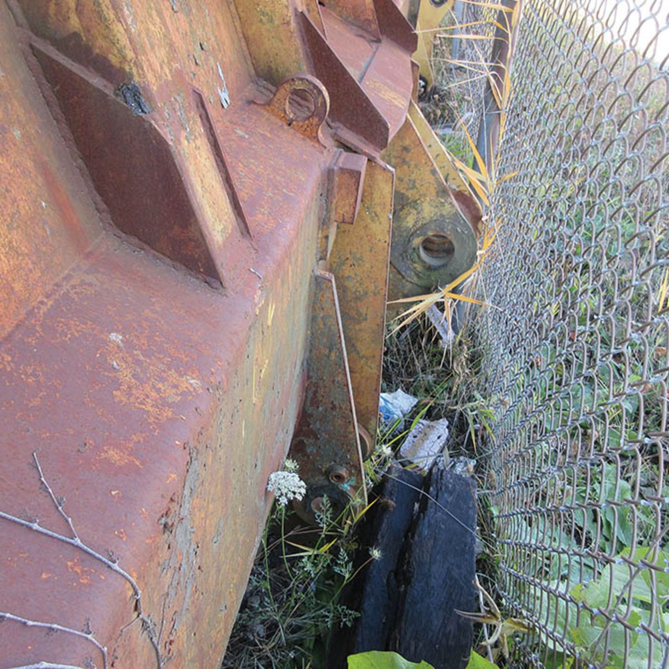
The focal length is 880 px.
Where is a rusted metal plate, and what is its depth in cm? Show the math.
Location: (366, 289)
Edges: (369, 163), (371, 439)
Size in the image = sqrt((371 - 369)**2 + (439 - 163)**2) = 276 px
True size ~ 56.3 cm
Distance from the camera = focal length * true size / size in the image = 880 * 56.3 / 276 = 179.5 cm
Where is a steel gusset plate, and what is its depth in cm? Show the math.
Location: (327, 410)
Edges: (325, 271), (336, 510)
Size in the image = sqrt((336 - 325)**2 + (510 - 271)**2) = 239 px
True size ~ 46.4 cm
Distance from the camera = focal length * true size / size in the image = 880 * 46.4 / 239 = 170.8 cm
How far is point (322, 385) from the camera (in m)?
1.674
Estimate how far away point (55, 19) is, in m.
0.994
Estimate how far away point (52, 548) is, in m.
0.825
